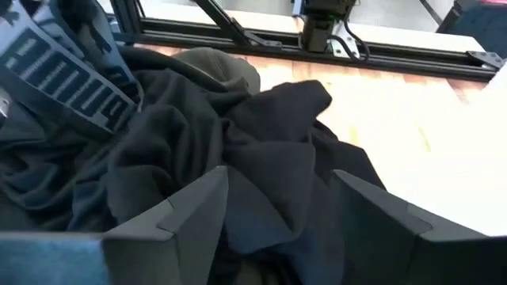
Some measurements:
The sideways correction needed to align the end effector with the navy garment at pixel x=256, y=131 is 8 mm to the left.
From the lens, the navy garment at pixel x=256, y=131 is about 204 mm away.
